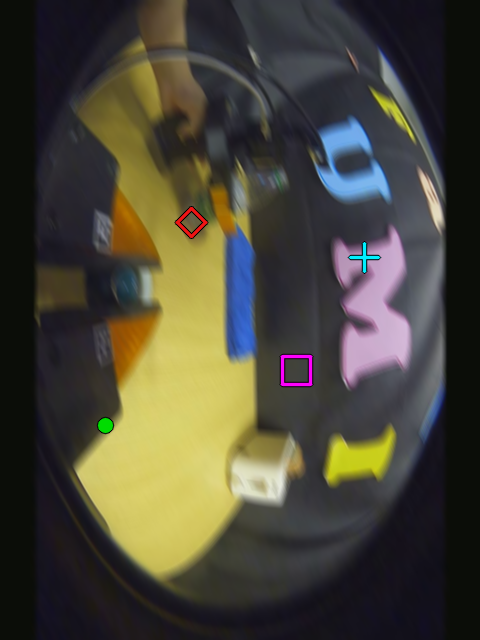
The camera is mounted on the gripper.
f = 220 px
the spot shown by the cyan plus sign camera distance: 47.3 centimetres
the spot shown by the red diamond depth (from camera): 36.8 centimetres
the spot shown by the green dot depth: 6.3 centimetres
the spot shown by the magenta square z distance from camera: 60.6 centimetres
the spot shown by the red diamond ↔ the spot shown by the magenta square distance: 50.8 centimetres
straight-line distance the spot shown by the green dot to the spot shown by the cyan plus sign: 64.3 centimetres
